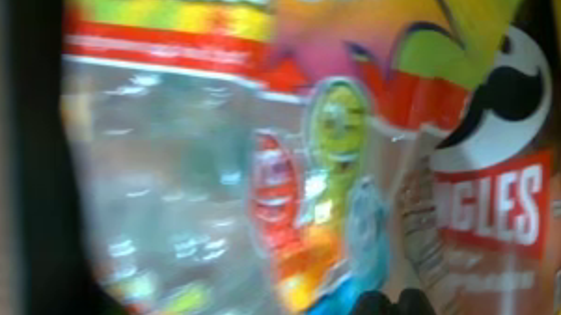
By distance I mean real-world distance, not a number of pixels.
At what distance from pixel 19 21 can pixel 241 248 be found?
0.08 metres

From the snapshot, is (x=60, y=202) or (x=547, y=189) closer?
(x=547, y=189)

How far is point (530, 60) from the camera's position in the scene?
11.9 centimetres

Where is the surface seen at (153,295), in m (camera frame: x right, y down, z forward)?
(-0.030, 0.033, 0.157)

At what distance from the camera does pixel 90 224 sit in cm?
17.2

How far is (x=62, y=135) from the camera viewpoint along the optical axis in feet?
0.55

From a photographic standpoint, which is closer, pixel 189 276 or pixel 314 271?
pixel 314 271

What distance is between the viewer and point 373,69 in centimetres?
12.2

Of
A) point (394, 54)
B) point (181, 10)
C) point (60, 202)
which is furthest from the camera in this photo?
point (60, 202)

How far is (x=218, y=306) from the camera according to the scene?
0.15 m

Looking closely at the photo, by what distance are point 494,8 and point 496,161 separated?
0.106 feet

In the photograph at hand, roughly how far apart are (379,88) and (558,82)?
0.127 feet

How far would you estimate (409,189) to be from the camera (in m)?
0.12

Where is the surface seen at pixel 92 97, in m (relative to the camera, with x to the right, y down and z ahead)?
(-0.045, -0.015, 0.158)

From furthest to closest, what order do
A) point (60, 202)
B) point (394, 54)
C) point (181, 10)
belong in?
1. point (60, 202)
2. point (181, 10)
3. point (394, 54)

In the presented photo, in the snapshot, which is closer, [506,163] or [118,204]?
[506,163]

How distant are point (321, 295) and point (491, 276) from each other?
38 mm

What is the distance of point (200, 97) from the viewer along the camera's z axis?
14.3 centimetres

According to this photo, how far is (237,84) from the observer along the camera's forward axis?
0.453 feet

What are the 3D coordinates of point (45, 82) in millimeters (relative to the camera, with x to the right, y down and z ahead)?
(-59, -19, 165)

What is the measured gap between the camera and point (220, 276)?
14.5cm

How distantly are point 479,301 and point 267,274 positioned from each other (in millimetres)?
48
